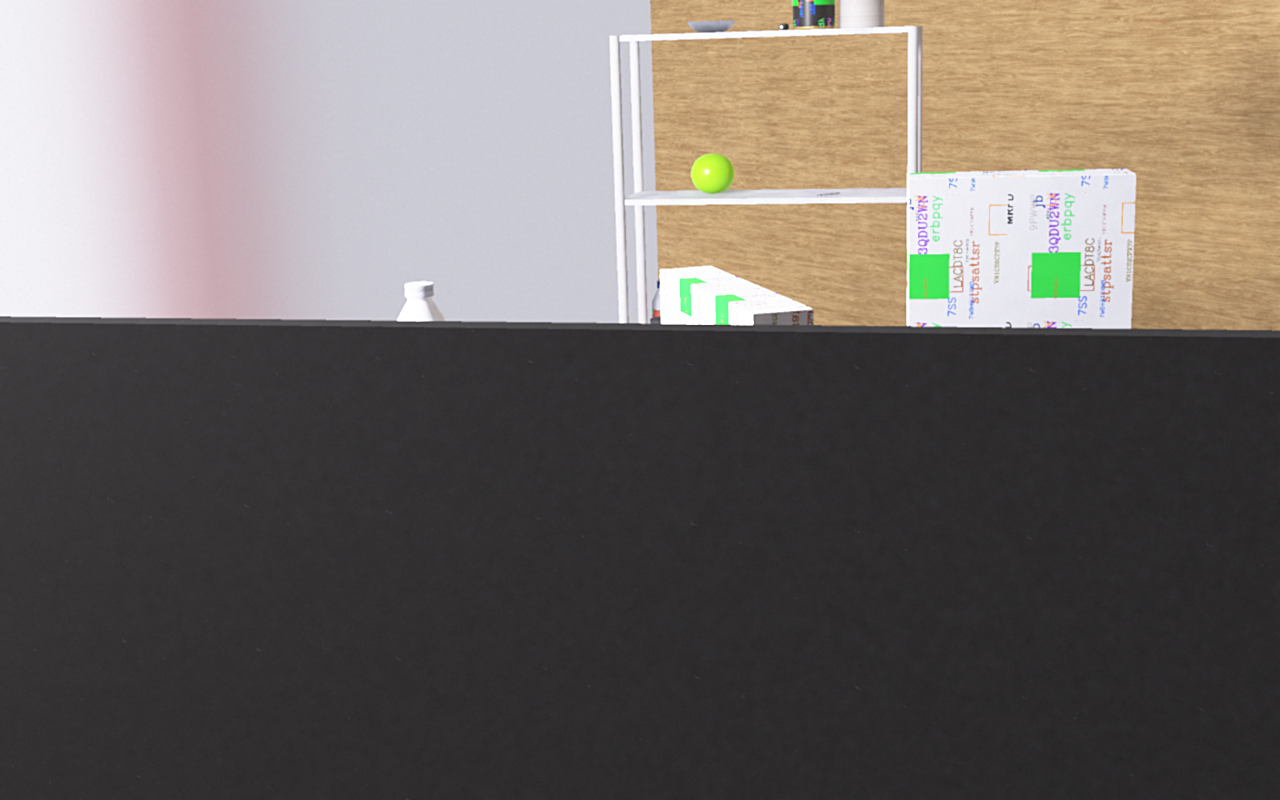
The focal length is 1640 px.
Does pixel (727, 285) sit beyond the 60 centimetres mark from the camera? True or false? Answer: True
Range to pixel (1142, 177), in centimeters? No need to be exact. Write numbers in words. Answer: Four hundred seventy-five centimetres
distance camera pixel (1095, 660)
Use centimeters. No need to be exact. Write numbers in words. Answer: Eighty-five centimetres
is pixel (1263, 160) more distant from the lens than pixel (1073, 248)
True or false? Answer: True
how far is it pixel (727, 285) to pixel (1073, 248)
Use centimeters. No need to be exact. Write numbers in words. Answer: Thirty-two centimetres
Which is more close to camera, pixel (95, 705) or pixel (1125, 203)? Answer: Pixel (95, 705)
